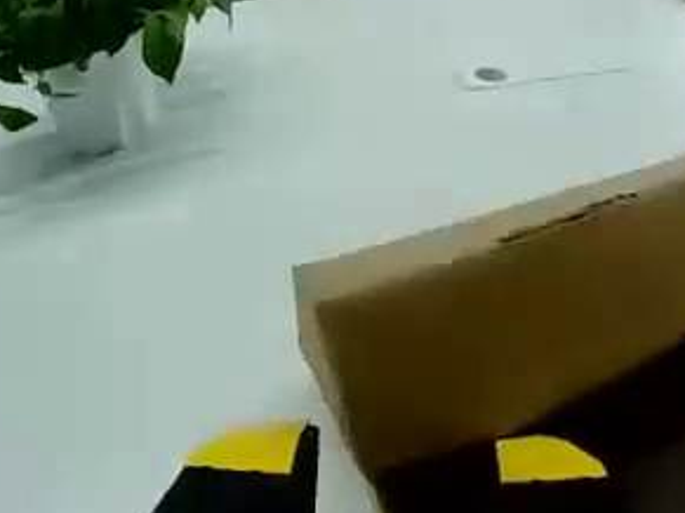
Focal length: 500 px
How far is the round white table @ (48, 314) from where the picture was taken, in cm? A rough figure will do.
37 centimeters
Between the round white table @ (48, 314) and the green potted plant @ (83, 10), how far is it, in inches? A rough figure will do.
11 inches
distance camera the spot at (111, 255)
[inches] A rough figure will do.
16 inches
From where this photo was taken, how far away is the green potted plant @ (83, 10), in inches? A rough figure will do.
15 inches
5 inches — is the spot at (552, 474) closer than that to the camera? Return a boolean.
true
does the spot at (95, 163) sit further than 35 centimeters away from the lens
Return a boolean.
true
